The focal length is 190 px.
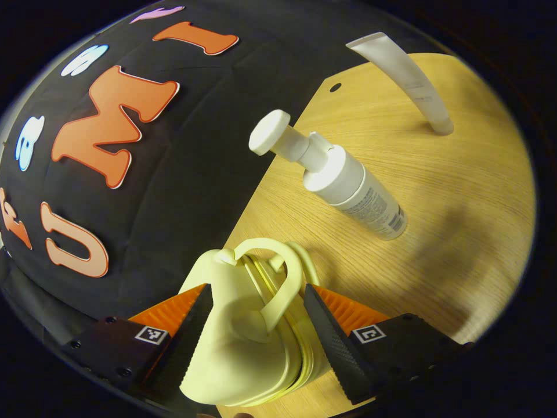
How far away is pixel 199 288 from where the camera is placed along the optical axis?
0.122 m

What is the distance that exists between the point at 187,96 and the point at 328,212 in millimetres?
514

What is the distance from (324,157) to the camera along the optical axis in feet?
0.470

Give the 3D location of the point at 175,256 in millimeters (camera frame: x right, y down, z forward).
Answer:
(-359, 190, 561)

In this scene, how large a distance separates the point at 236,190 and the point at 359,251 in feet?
1.492

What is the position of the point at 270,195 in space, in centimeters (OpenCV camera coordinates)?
(-2.4, -4.6, 57.4)

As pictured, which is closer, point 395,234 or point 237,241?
point 395,234

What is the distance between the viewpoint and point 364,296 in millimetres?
214

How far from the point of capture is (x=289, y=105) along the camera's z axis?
57.2 cm

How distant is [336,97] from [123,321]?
29.66 inches

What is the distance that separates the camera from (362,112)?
386mm

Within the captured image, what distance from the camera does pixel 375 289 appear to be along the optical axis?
20.7cm

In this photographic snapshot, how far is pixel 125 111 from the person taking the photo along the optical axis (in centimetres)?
31.3

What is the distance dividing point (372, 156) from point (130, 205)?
2.124 ft

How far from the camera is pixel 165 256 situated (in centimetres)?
54.1

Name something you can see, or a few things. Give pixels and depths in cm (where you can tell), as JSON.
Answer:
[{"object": "white pump bottle", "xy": [350, 186], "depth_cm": 14.8}, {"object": "small pale yellow suitcase", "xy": [234, 342]}, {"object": "wooden table", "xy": [443, 191]}, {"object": "white tube", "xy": [408, 81]}]

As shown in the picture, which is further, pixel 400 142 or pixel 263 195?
pixel 263 195

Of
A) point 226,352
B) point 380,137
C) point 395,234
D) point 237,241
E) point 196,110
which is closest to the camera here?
point 226,352
